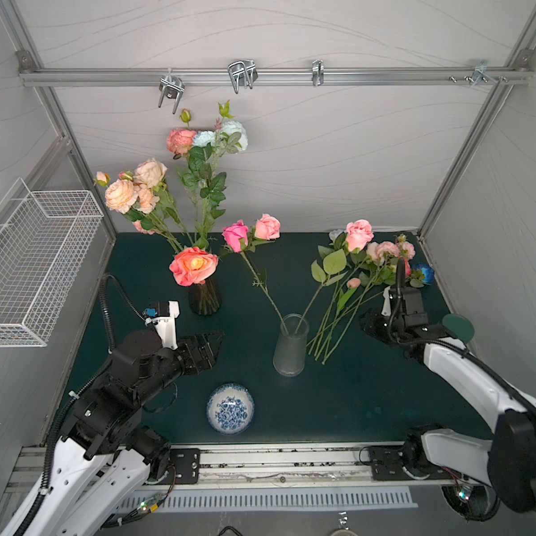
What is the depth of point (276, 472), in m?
0.745
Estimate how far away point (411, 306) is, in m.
0.682
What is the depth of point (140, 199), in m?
0.732
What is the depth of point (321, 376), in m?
0.904
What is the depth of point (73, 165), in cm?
101.3
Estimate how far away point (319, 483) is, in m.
0.731
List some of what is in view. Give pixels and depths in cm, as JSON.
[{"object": "peach pink peony spray", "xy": [138, 192], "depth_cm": 72.1}, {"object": "clear ribbed glass vase", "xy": [290, 349], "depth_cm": 85.6}, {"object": "white wire basket", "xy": [42, 235], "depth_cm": 78.8}, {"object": "aluminium base rail", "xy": [221, 465], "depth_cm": 76.3}, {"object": "blue white porcelain bowl", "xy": [230, 408], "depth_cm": 82.8}]
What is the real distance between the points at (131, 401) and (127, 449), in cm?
21.6
